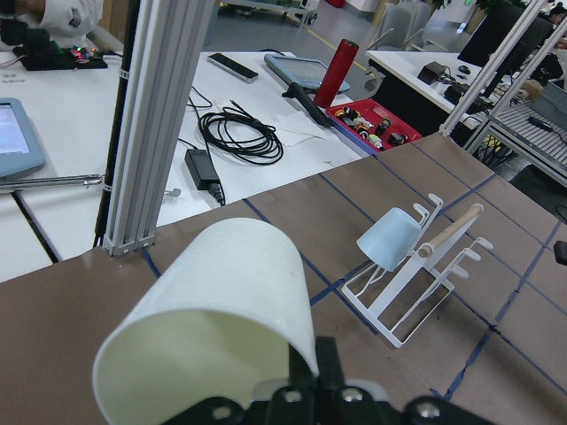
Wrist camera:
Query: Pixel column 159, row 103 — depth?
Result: 443 mm
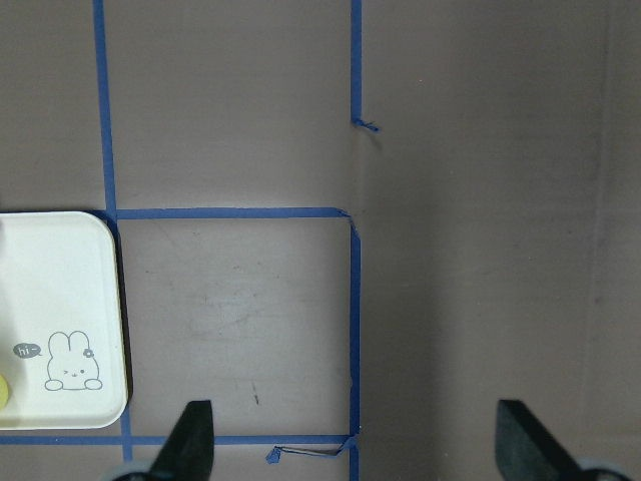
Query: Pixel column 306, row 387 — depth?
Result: 482 mm
